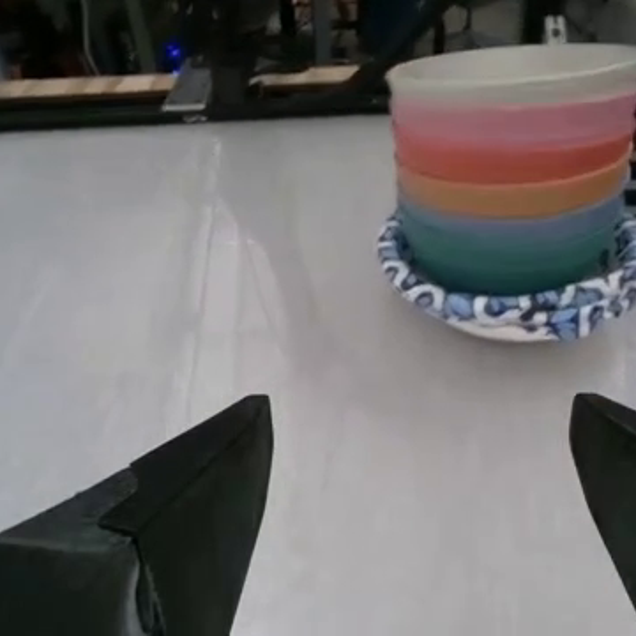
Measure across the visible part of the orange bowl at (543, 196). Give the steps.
True size: about 13.2 cm
Opposite edges: (406, 195), (623, 180)
Size in pixels = sqrt((623 - 406)^2 + (195 - 180)^2) = 218 px
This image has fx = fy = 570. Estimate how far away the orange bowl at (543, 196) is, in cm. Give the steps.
Distance from the camera = focal length * true size / size in pixels = 570 * 13.2 / 218 = 34.5 cm
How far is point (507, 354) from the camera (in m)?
0.402
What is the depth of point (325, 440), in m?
0.347
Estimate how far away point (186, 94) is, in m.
0.710
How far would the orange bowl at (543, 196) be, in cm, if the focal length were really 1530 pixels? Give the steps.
Distance from the camera = focal length * true size / size in pixels = 1530 * 13.2 / 218 = 92.6 cm
